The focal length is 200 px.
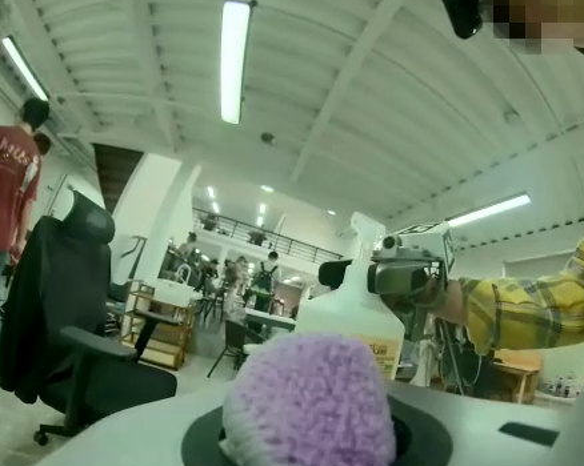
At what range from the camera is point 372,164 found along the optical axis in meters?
2.589

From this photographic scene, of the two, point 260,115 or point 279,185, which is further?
point 279,185

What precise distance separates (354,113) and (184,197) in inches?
99.17

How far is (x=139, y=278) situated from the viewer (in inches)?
89.96

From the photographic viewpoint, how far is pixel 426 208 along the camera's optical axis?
9.246 feet

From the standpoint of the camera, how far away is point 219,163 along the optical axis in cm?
307.5

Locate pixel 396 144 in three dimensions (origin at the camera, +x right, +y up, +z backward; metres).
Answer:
(1.188, 1.073, -2.157)

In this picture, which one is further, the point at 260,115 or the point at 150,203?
the point at 150,203

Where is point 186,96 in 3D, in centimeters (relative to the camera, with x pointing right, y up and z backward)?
(-132.3, 175.6, -224.9)

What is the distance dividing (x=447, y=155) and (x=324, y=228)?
12.159 ft

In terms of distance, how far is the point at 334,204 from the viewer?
136.28 inches

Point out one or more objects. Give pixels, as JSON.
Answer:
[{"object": "fluffy purple cloth", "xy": [324, 397]}]

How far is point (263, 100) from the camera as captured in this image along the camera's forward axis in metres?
2.144

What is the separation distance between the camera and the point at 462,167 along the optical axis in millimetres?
2005

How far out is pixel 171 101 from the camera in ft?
6.912

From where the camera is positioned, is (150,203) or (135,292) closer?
(135,292)

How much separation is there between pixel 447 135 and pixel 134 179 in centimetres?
427.5

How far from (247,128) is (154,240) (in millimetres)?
1922
